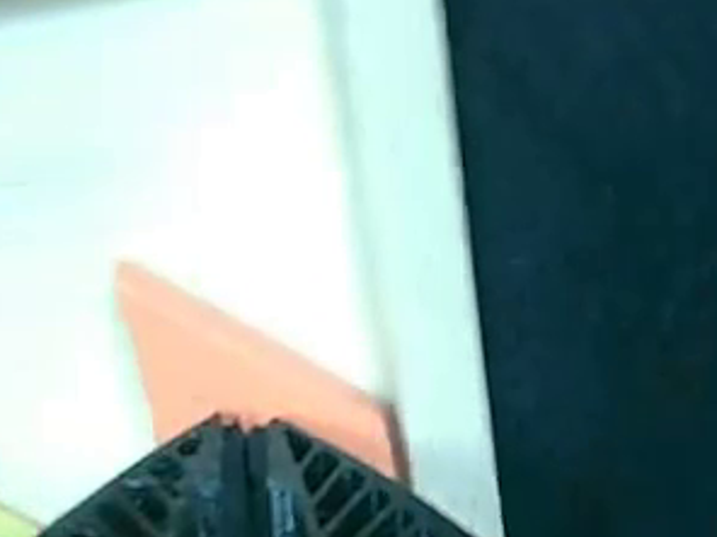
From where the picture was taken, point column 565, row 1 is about 13cm away.
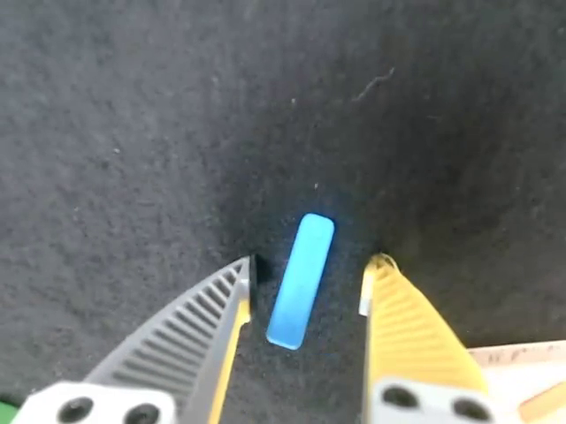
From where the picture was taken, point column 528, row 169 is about 10cm away.
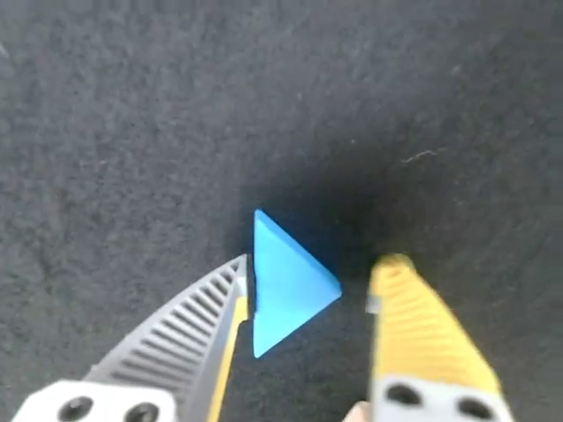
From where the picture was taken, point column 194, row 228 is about 11cm away.
